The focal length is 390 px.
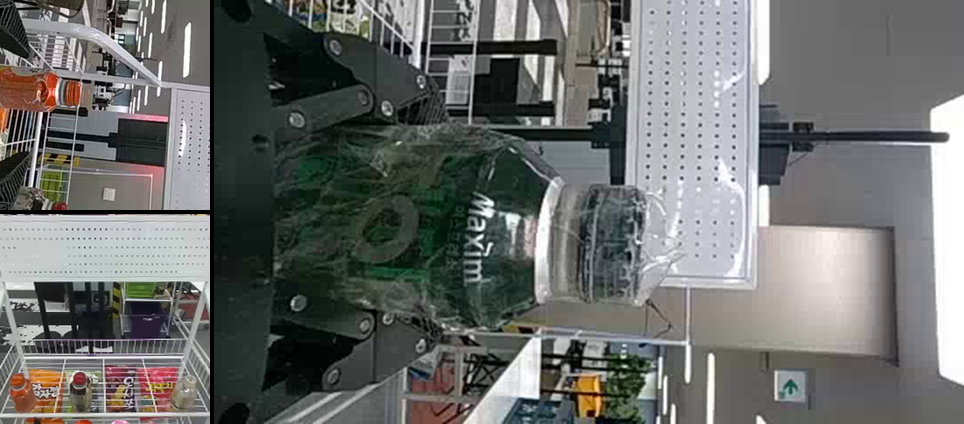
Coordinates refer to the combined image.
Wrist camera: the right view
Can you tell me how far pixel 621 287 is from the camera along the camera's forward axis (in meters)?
0.105

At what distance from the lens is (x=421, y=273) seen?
98mm

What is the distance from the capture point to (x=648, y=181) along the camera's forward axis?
561mm

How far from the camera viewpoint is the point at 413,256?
0.323ft

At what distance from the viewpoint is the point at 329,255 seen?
103 millimetres

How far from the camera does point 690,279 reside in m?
0.532

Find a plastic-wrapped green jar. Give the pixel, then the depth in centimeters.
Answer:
(427, 230), 9.9 centimeters
